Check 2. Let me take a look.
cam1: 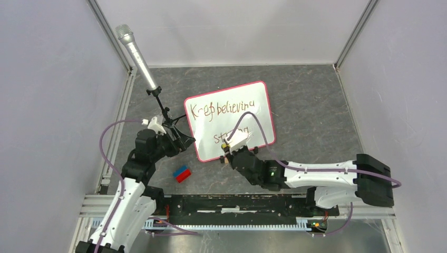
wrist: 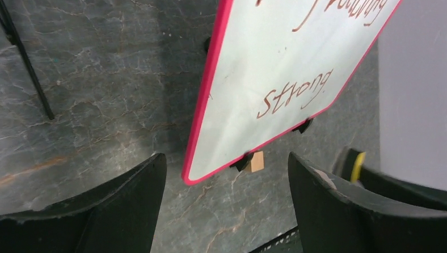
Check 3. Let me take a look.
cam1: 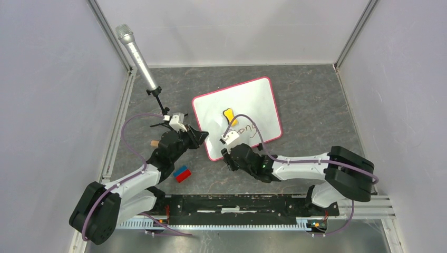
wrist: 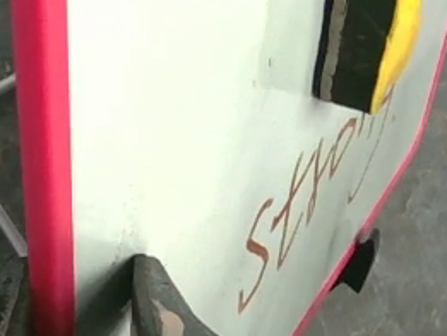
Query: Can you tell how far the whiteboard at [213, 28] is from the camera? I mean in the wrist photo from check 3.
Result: ~153 mm
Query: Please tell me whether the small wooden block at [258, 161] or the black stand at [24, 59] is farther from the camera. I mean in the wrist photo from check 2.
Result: The small wooden block
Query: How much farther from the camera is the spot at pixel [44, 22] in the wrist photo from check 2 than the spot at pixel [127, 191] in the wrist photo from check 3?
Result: 66 mm
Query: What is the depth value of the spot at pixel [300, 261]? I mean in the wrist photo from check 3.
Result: ~269 mm
